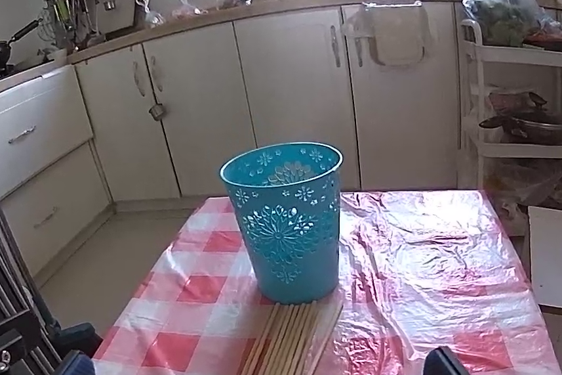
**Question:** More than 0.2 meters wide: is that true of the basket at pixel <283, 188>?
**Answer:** no

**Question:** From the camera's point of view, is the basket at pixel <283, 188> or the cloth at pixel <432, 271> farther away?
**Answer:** the cloth

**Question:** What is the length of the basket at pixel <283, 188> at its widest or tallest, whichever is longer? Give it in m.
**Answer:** 0.192 meters

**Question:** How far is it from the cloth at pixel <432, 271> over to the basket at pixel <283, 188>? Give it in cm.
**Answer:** 22.9 centimeters

